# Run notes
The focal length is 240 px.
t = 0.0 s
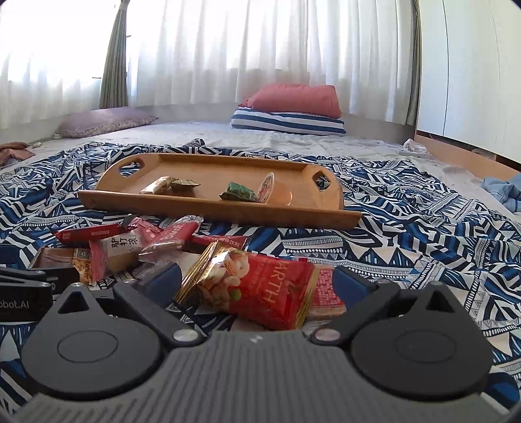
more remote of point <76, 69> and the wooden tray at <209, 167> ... point <76, 69>
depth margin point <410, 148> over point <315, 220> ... 832mm
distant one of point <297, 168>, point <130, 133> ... point <130, 133>
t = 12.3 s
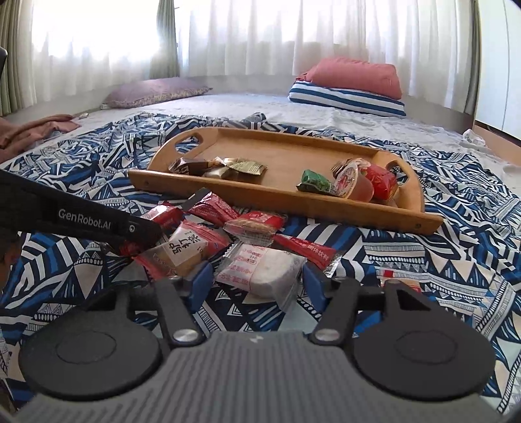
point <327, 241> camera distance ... 213mm
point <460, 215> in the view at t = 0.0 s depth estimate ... 342mm
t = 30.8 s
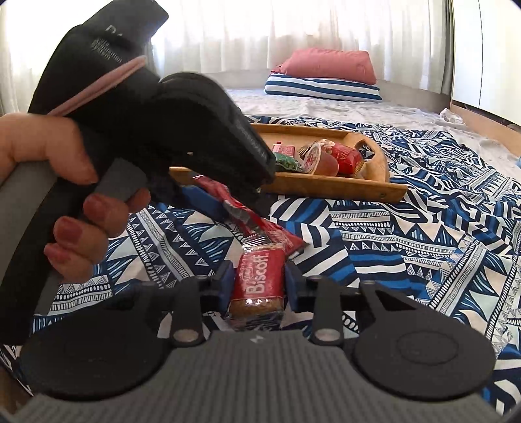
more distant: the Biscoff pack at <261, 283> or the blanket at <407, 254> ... the blanket
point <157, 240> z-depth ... 201mm
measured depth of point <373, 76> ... 1076mm
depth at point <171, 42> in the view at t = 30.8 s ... 1443mm
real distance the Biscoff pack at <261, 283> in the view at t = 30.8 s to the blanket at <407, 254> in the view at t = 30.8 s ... 144mm
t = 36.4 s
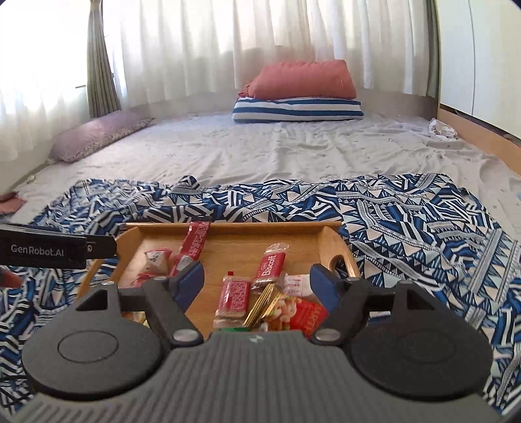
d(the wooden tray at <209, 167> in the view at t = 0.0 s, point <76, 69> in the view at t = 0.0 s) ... 1566mm
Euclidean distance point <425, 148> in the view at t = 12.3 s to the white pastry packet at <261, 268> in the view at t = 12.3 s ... 666mm
